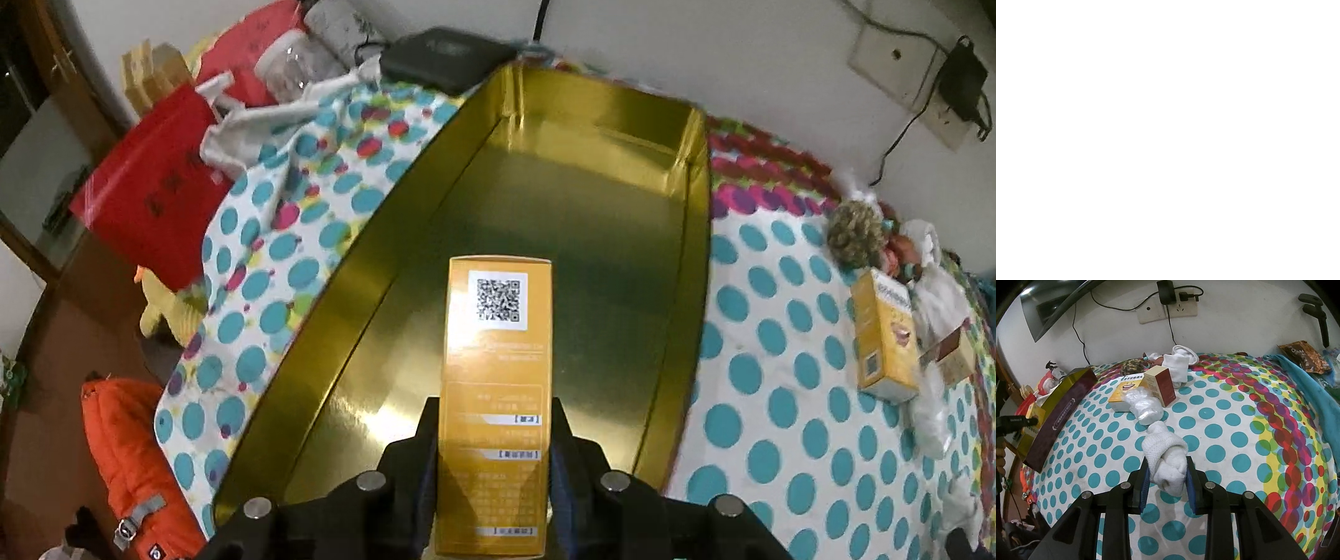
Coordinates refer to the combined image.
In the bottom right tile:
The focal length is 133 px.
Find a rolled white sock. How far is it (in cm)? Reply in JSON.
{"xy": [1168, 459], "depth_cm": 10.4}
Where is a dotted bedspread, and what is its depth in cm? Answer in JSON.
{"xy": [1221, 431], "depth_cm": 16.8}
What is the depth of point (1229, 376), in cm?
23.8
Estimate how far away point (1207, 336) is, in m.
0.29
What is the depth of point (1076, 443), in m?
0.21
